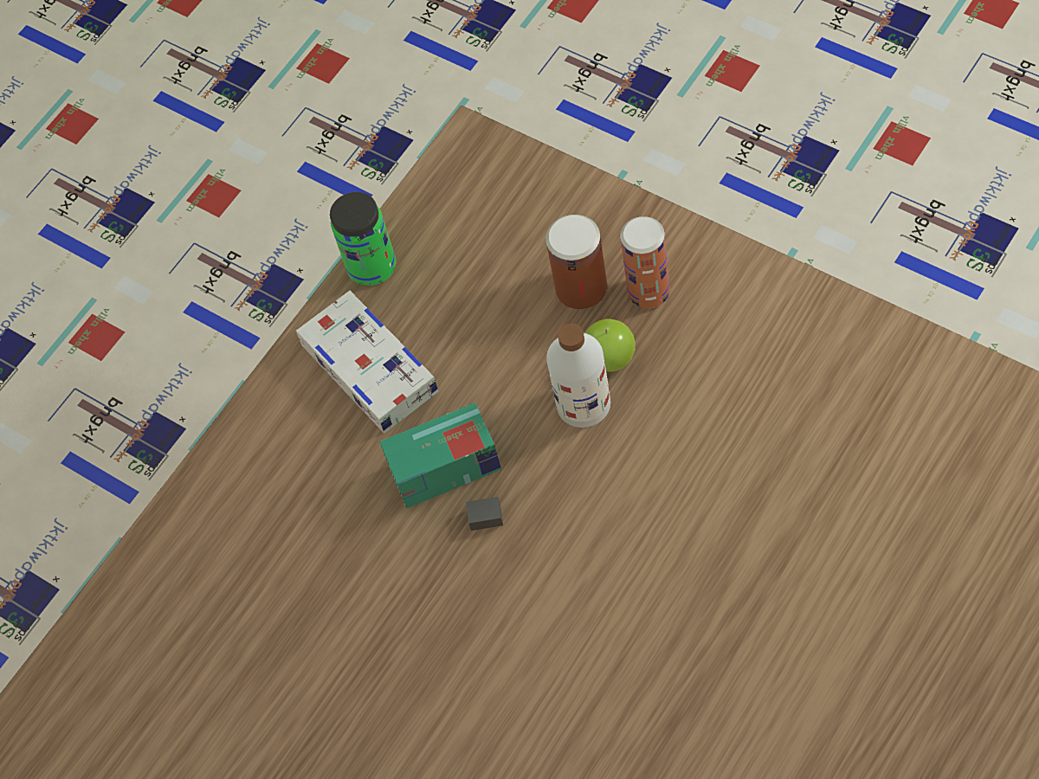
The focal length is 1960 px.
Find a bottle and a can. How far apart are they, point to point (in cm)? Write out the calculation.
Bottle: pixel (578, 377), depth ≈ 228.3 cm
Can: pixel (577, 261), depth ≈ 236.8 cm
Difference in the image plane ≈ 14.0 cm
Depth difference = 236.8 - 228.3 = 8.5 cm
Straight-line distance = sqrt(difference in the image plane^2 + depth difference^2) = sqrt(14.0^2 + 8.5^2) = 16.4 cm
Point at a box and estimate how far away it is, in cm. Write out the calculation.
Position in the image: (441, 454)
Edge pixels: (393, 474), (489, 435)
Span in pixels = sqrt((489 - 393)^2 + (474 - 435)^2) = 104 px
Real span ≈ 12.2 cm
Distance from the camera = focal length * real span / span in pixels = 1960 * 12.2 / 104 = 229.9 cm
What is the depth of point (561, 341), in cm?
225.5
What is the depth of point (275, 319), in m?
3.264
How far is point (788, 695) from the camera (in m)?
2.188
